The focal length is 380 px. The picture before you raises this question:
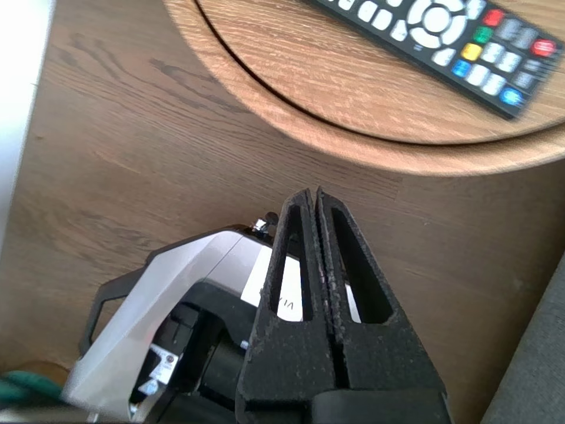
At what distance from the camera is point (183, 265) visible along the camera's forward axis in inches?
24.47

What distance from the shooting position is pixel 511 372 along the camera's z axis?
26.45 inches

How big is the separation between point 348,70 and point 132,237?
77.9 cm

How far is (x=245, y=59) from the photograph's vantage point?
0.25 m

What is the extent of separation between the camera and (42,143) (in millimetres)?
897

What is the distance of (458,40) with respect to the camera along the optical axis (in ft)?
0.72

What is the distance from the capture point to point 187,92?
80.2 cm

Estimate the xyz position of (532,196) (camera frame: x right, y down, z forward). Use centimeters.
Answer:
(48.1, -3.0, 73.1)

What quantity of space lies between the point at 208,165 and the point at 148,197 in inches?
6.66

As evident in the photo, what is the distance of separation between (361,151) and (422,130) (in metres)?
0.04

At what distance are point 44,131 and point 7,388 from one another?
28.51 inches

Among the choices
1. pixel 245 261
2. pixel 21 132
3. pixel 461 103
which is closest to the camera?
pixel 461 103

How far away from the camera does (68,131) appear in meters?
0.88

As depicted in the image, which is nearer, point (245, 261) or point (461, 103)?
point (461, 103)

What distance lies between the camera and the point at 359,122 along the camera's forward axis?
0.24 metres

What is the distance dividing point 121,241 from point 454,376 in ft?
2.68

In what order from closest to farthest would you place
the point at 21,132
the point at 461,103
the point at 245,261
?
the point at 461,103 → the point at 245,261 → the point at 21,132

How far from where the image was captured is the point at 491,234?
2.483 feet

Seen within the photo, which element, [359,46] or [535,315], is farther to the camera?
[535,315]

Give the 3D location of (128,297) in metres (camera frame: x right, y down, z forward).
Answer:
(-0.277, 0.154, 0.668)

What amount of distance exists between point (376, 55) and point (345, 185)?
558mm

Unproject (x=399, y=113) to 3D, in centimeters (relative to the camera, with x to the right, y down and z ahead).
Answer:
(7.5, -6.3, 24.3)
